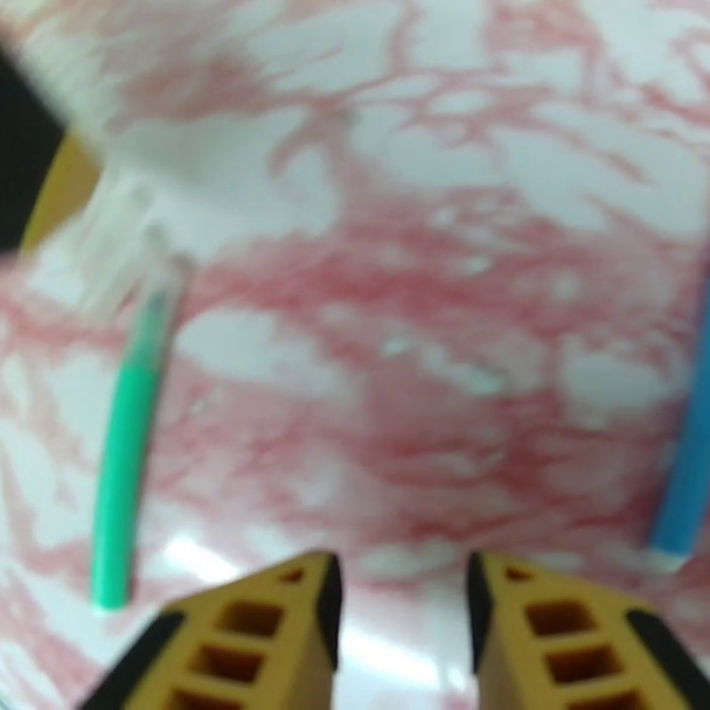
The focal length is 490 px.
With respect to the light blue pen @ 686,499, the fingertips show up on the left side of the frame.
In this photo, the way the light blue pen @ 686,499 must go, left or right, to reach the green pen @ 140,370 is left.
